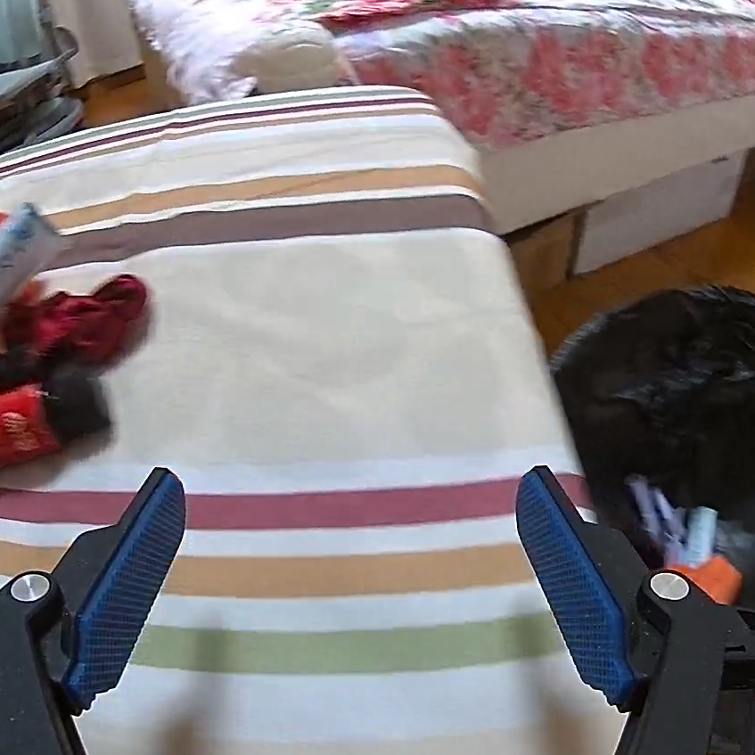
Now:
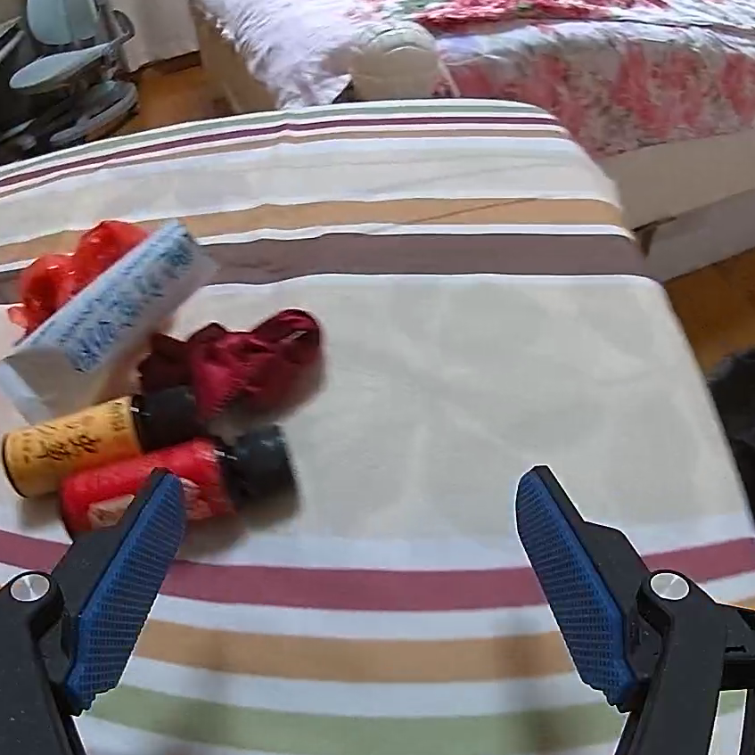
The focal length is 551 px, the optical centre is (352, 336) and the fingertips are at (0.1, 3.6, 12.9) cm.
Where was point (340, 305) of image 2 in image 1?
[176, 272]
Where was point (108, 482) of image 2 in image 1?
out of view
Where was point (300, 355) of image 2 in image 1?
[128, 312]
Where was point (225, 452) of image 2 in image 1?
[48, 392]
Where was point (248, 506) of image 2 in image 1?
[72, 441]
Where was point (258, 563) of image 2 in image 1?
[76, 489]
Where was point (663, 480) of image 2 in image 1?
[466, 416]
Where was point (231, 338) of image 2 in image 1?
[70, 301]
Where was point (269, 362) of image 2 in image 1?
[100, 319]
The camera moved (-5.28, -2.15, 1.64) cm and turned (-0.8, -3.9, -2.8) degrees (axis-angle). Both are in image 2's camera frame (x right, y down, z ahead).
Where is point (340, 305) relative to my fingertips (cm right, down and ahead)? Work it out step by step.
Match in image 1: (176, 272)
Lens distortion: small
Without the rotation = (176, 272) rotated by (0.8, 3.9, 2.8) degrees = (220, 258)
Parallax in x = 220 - 340 = -120 px
Pixels from centre = 220 - 352 = -132 px
Depth = (focal length * move right - pixels from centre * move ahead) / parallax = (551 * (-5.28) - (-132) * 1.64) / (-120) = (-2909.28 - (-216.48)) / (-120) = -2692.8 / (-120) = 22.4 cm
Right of the camera = (x - centre x) * depth / focal length = (340 - 352) * 22.4 / 551 = -0.5 cm
Down from the camera = (y - centre y) * depth / focal length = (305 - 336) * 22.4 / 551 = -1.3 cm
From the fingertips = (right, down, depth) - fingertips = (-0.5, -1.3, 22.4) - (0.1, 3.6, 12.9) = (-0.6, -4.9, 9.5) cm
If I closed now, would that point be between the fingertips? no
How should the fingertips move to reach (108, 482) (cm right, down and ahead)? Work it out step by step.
Match in image 1: out of view, so can't triangulate
Depth: about 14.1 cm
Right of the camera: about -6.9 cm
Down from the camera: about 4.1 cm
From the fingertips = (right, down, depth) - fingertips = (-6.9, 4.1, 14.1) - (0.1, 3.6, 12.9) = (-7.0, 0.5, 1.2) cm
If I closed now, would that point be between the fingertips? no
